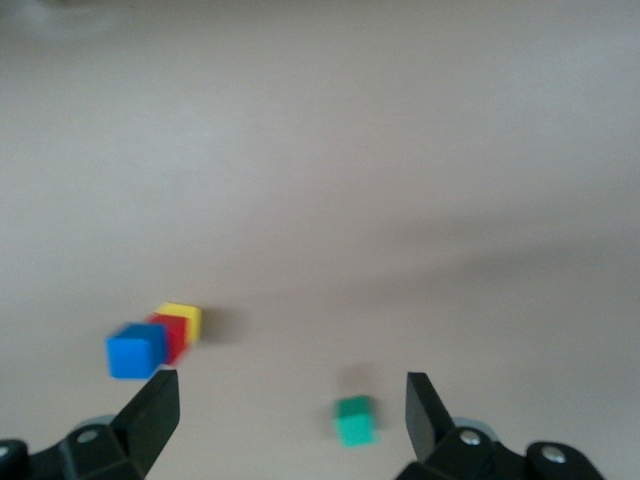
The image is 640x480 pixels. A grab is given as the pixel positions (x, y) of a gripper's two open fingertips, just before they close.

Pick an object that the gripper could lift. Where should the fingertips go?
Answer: [[332, 422], [378, 415]]

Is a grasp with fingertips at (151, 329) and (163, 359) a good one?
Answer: No

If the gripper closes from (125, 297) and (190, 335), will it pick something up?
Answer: No

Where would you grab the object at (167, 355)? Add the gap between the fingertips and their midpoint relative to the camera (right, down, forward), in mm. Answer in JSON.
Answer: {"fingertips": [[139, 317], [150, 375]], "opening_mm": 76, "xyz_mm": [-214, 127, 464]}

